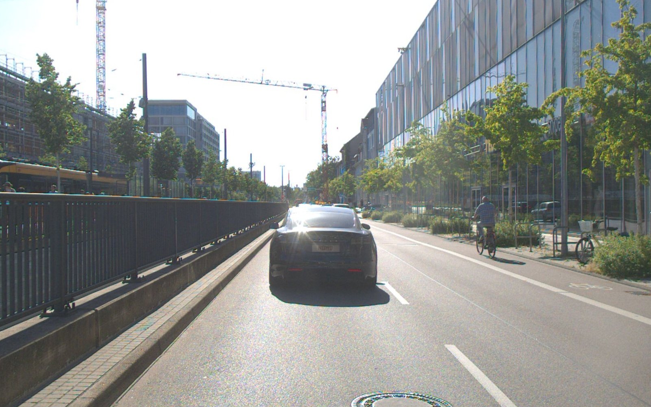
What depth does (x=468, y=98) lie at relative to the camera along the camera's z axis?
147 feet

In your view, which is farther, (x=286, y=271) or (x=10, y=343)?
(x=286, y=271)

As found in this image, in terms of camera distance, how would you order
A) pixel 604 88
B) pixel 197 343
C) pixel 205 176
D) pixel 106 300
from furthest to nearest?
1. pixel 205 176
2. pixel 604 88
3. pixel 197 343
4. pixel 106 300

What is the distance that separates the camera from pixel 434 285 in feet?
40.3

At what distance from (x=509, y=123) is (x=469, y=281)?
1323cm

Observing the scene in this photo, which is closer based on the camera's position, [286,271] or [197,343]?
[197,343]

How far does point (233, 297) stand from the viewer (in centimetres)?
1056

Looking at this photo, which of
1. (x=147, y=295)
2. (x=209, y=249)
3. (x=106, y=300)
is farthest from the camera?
(x=209, y=249)

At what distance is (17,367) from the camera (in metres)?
4.30

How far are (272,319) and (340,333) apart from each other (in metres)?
1.22

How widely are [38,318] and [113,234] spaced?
199 cm

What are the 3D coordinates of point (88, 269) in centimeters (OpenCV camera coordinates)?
(-231, 61, 642)

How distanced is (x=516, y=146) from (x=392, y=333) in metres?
17.6

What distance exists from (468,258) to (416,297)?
8.36 metres

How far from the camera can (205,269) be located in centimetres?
1230

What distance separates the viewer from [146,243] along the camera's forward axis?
342 inches

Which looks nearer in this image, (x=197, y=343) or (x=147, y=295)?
(x=197, y=343)

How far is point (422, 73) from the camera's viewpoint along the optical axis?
6219cm

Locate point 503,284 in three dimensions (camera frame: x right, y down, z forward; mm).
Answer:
(3429, 1491, 12675)

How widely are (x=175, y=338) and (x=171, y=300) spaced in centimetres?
186

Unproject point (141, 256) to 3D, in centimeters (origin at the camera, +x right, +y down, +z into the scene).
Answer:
(-235, 64, 838)

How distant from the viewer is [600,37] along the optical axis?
15.1 m

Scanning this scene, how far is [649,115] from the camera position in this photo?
13.9 metres
